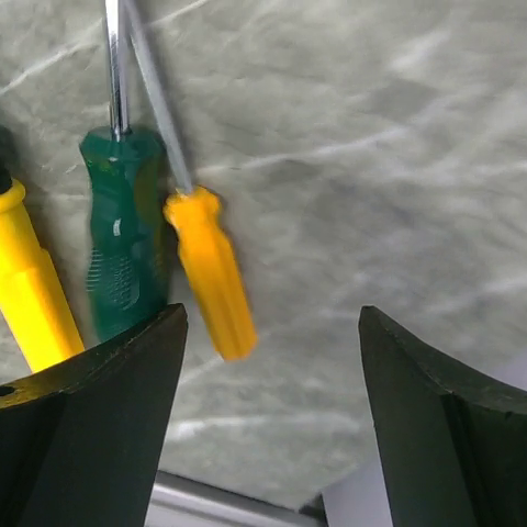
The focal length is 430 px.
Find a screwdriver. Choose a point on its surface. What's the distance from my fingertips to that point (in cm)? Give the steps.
Where the fingertips would meet: at (269, 315), depth ~ 14.9 cm
Screwdriver: at (124, 158), depth ~ 12.1 cm
Forward = object depth - fingertip depth = 12.1 - 14.9 = -2.8 cm
Right of the fingertips ~ -4.0 cm
Down from the fingertips ~ -4.7 cm
Distance = sqrt(forward**2 + right**2 + down**2) = sqrt((-2.8)**2 + (-4.0)**2 + (-4.7)**2) = 6.8 cm
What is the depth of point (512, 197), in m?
0.163
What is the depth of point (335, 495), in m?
0.291
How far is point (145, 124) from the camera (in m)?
0.129
